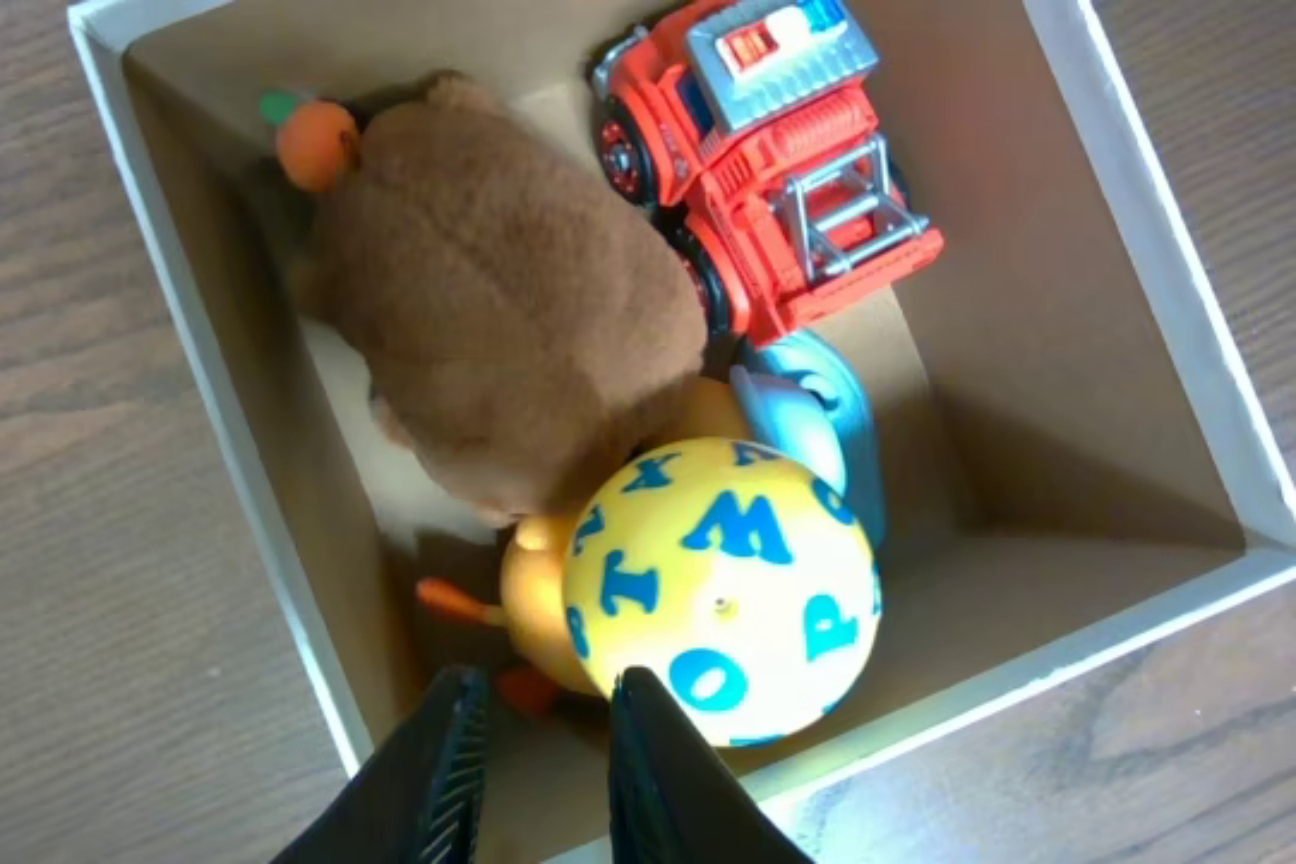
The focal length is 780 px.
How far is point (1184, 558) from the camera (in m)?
0.16
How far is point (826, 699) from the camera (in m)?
0.14
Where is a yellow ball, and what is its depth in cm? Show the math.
Location: (723, 579)
Edges: (579, 520), (868, 655)
Apparent size = √((868 − 579)² + (655 − 520)²) = 319 px
Physical size ≈ 5.8 cm
Depth = focal length × physical size / apparent size = 780 × 5.8 / 319 = 14.2 cm
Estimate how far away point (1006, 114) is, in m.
0.17
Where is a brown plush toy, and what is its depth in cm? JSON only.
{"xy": [505, 289], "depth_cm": 15.4}
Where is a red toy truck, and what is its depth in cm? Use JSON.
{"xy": [738, 135], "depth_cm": 18.5}
